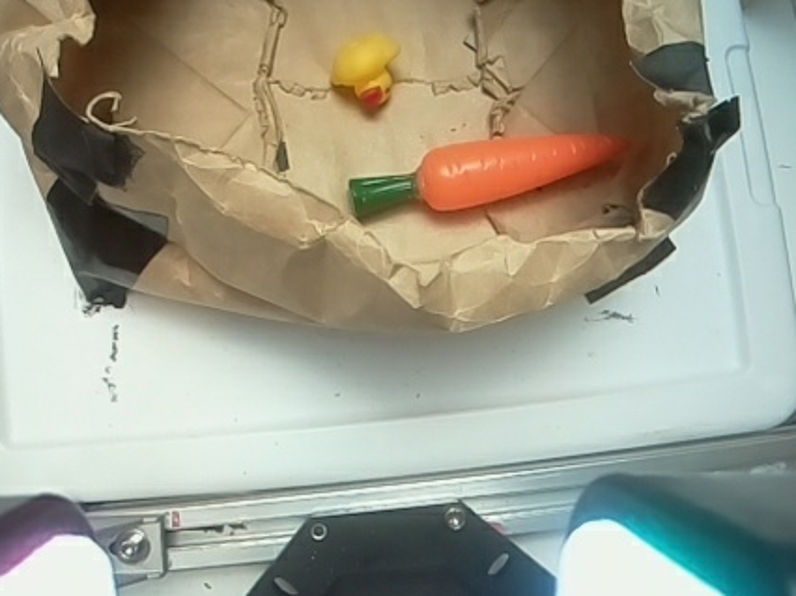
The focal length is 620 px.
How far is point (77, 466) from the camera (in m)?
0.30
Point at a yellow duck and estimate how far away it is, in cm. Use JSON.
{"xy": [361, 62], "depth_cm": 29.5}
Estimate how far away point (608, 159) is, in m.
0.28
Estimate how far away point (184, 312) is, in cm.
30.2
